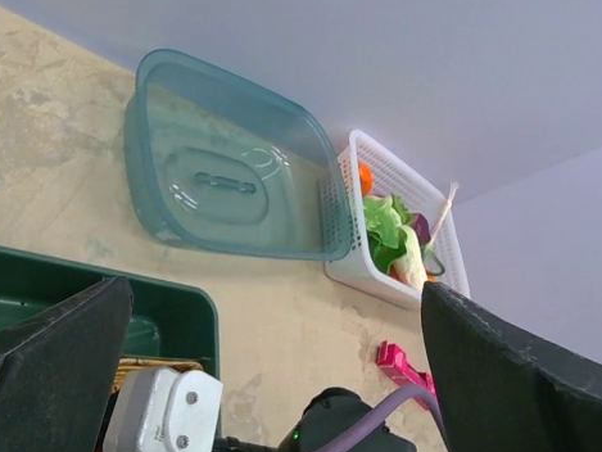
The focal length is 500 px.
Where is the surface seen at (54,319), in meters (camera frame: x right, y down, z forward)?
(-0.052, 0.019, 0.105)

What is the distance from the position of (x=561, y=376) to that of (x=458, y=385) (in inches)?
1.50

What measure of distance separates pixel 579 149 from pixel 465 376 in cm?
101.5

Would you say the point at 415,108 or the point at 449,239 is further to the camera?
the point at 449,239

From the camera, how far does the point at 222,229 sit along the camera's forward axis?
2.145 feet

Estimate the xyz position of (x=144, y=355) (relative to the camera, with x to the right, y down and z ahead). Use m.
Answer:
(-0.157, 0.129, 0.506)

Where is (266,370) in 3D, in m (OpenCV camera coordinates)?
(-0.043, 0.179, 0.631)

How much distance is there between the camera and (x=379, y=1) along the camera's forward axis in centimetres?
57.3

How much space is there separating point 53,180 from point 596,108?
2.754 ft

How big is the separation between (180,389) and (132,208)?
0.358 metres

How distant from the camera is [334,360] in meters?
0.742

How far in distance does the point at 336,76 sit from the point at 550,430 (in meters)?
0.661

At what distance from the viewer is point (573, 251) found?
96.2 cm

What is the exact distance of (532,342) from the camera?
96mm

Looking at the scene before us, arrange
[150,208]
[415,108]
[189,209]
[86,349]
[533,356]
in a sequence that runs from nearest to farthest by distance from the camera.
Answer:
[533,356]
[86,349]
[150,208]
[189,209]
[415,108]

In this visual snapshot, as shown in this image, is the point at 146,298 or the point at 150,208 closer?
the point at 146,298

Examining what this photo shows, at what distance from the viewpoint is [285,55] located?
2.100 feet

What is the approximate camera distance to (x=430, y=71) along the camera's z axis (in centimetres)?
70.0

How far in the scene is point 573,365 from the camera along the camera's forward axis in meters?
0.084

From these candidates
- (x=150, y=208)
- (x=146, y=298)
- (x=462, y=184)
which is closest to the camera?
(x=146, y=298)

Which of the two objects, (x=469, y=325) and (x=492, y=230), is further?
(x=492, y=230)

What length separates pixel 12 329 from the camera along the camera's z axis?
0.328 ft

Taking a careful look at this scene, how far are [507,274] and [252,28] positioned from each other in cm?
73.6
